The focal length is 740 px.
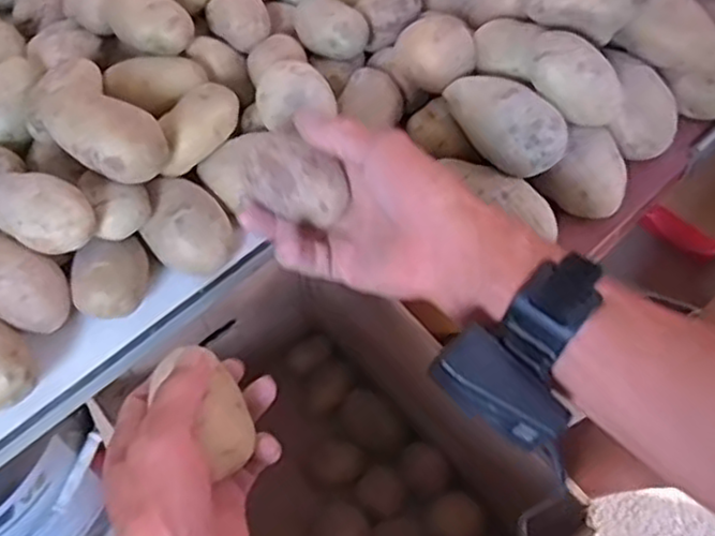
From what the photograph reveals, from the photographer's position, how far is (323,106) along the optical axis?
1.812 ft

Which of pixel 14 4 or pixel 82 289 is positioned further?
pixel 14 4

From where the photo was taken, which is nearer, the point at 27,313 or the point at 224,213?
the point at 27,313

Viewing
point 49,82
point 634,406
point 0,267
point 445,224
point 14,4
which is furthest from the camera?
point 14,4

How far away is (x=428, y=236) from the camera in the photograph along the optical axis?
41.4cm

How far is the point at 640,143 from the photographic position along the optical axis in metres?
0.57

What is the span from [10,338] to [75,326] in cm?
4.7

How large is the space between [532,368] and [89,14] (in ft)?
1.52

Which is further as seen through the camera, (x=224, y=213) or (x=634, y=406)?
(x=224, y=213)

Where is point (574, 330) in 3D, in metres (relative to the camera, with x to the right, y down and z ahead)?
(0.109, 0.031, 0.373)

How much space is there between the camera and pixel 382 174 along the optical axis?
427 millimetres

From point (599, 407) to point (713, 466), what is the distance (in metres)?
0.06

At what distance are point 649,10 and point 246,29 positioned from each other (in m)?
0.31

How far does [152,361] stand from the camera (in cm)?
73.9

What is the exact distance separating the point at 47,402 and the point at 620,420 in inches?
14.73

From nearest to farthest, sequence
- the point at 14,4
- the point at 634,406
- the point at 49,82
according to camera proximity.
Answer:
the point at 634,406 → the point at 49,82 → the point at 14,4

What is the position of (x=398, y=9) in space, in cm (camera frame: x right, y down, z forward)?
(3.3, -21.3, 61.0)

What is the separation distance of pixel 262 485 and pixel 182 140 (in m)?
0.47

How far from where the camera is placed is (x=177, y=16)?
56.7cm

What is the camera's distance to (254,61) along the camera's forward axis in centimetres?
60.5

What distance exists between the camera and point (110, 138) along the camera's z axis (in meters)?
0.49

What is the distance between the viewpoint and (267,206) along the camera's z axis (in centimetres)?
47.9

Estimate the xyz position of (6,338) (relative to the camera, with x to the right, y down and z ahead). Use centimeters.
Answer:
(-23.2, 4.6, 48.8)
